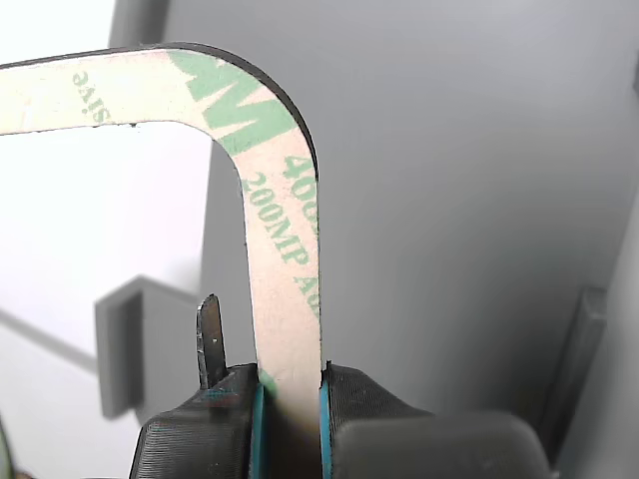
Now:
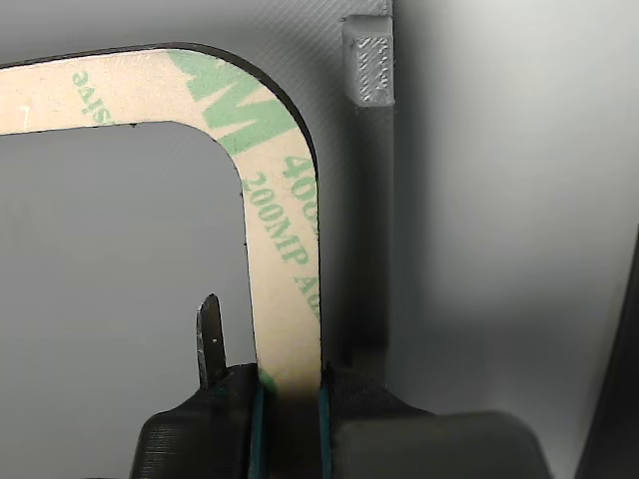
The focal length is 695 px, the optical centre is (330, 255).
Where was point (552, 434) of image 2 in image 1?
out of view
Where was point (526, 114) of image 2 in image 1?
out of view
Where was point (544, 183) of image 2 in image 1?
out of view
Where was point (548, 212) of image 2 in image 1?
out of view
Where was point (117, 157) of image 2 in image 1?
[458, 94]
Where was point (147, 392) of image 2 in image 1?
[407, 291]
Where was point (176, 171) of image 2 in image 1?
[499, 116]
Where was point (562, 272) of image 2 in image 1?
out of view
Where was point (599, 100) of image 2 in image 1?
out of view
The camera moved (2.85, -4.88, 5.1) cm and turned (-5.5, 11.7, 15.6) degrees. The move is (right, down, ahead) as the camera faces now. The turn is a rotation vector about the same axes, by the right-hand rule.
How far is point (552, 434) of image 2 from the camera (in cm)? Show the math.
Match in image 1: out of view, so can't triangulate
Estimated depth ≈ 23.4 cm
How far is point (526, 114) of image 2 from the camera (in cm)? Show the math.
Match in image 1: out of view, so can't triangulate
Estimated depth ≈ 17.8 cm
